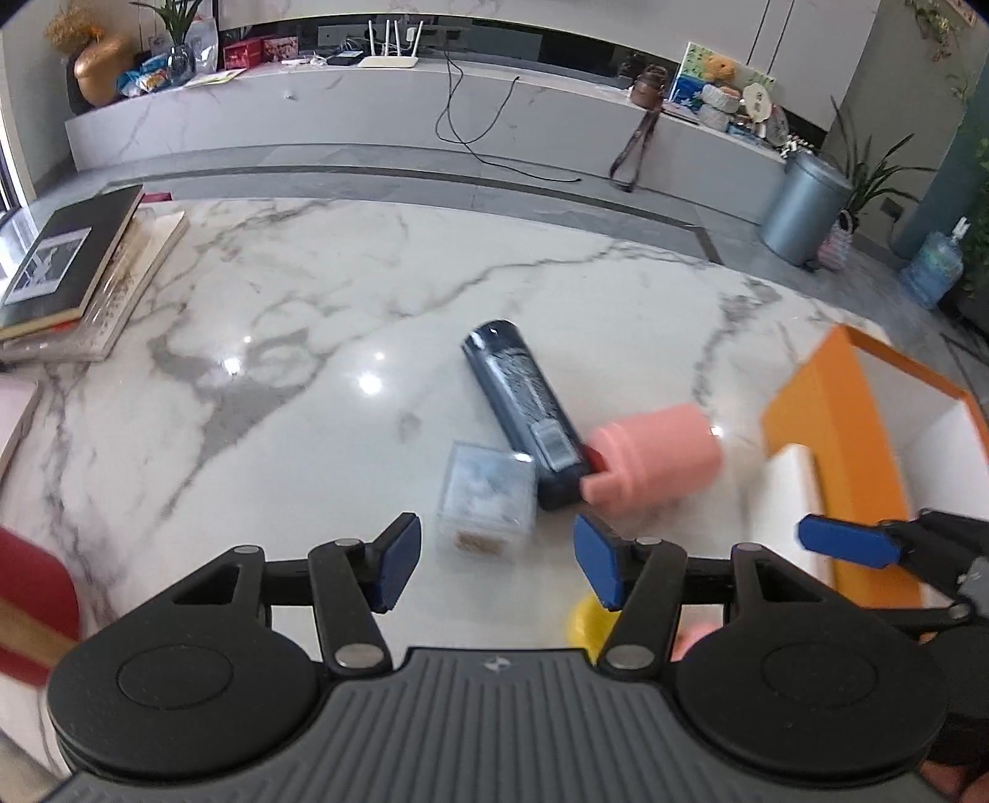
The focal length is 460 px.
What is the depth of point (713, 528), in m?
0.276
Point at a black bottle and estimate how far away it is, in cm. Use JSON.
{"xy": [526, 411], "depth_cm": 27.5}
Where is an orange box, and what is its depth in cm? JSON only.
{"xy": [866, 408], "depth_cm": 21.3}
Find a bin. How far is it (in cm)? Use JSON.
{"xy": [804, 207], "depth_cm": 121.9}
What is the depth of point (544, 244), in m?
0.435
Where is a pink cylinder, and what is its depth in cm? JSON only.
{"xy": [656, 461], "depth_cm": 24.1}
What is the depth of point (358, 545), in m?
0.100
